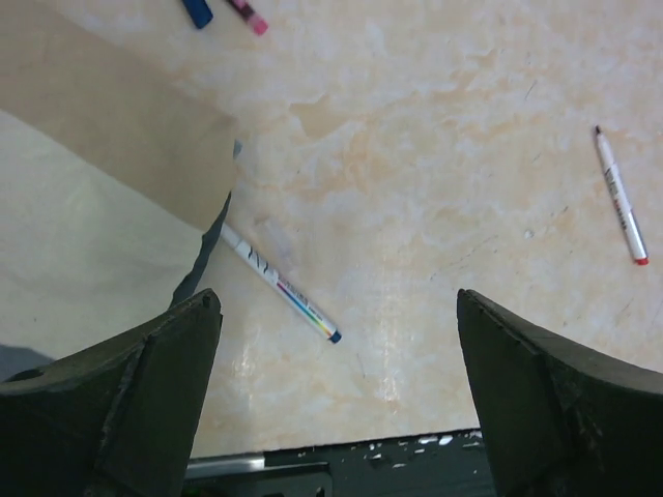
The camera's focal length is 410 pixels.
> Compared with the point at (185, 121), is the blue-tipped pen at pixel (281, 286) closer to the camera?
No.
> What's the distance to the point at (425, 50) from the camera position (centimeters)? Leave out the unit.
30.8
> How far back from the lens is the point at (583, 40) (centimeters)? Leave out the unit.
34.5
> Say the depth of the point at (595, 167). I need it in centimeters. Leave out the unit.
35.6
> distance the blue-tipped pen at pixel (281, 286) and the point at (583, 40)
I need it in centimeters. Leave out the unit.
33.1
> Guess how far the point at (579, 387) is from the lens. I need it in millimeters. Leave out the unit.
73
